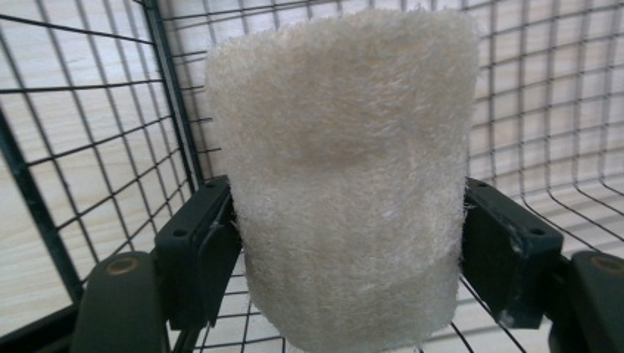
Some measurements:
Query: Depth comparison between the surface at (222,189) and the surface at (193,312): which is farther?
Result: The surface at (222,189)
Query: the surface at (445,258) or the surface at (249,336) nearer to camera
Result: The surface at (445,258)
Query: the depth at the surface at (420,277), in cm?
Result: 7 centimetres
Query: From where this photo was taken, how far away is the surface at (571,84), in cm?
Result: 14 centimetres
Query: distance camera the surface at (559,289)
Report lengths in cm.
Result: 6 centimetres
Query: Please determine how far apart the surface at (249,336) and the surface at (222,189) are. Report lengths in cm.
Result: 12 centimetres
